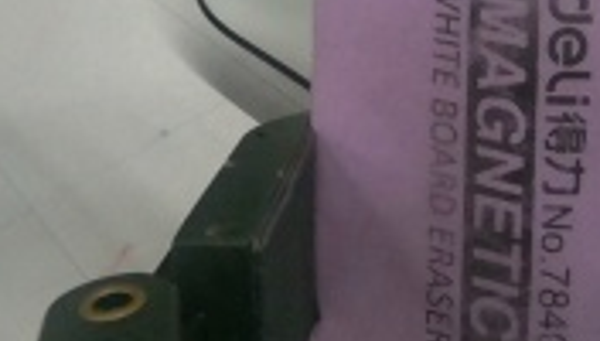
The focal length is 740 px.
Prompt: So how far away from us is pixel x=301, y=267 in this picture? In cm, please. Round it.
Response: 8 centimeters

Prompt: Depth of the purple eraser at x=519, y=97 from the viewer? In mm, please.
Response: 78 millimeters

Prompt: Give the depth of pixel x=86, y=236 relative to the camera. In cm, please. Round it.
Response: 25 centimeters

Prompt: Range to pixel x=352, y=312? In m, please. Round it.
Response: 0.09 meters

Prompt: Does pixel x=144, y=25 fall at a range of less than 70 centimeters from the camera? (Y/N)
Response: Y

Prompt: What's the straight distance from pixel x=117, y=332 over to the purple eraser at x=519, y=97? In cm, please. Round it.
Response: 5 centimeters

